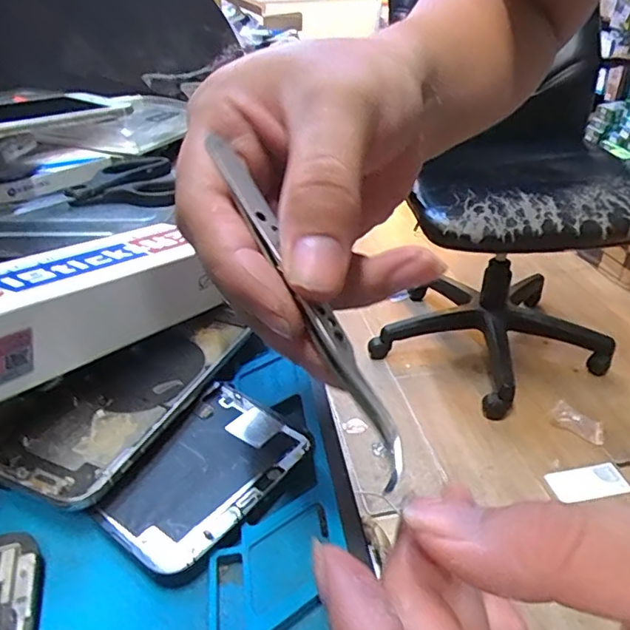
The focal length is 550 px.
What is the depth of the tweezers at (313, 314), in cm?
15.8
